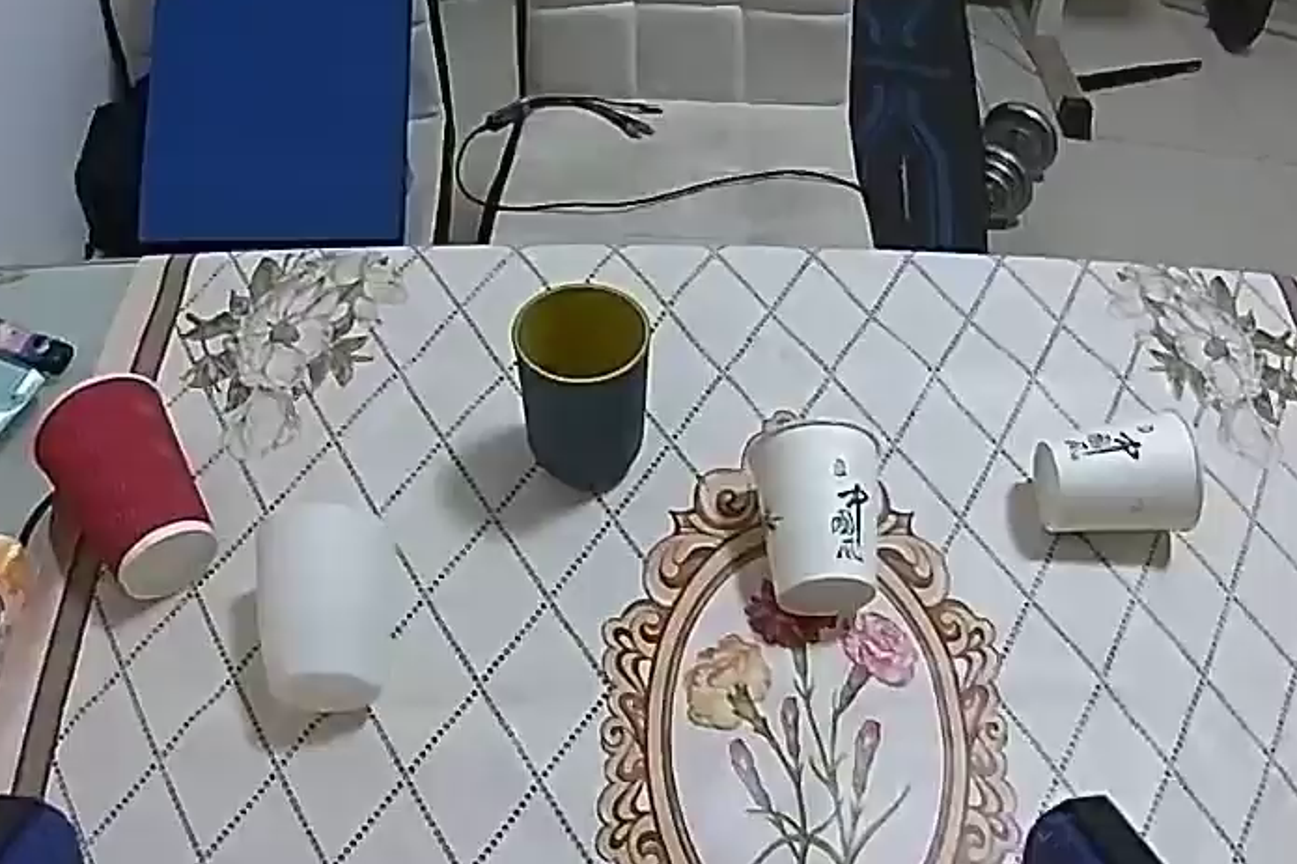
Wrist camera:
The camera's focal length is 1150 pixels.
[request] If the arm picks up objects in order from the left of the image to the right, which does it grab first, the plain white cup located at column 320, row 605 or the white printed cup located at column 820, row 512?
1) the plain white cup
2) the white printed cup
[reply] 1)
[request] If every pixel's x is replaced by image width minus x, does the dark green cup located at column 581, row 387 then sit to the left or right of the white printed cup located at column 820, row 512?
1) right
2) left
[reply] 1)
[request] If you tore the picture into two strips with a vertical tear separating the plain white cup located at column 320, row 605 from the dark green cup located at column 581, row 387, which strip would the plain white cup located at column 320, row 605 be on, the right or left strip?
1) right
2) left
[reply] 2)
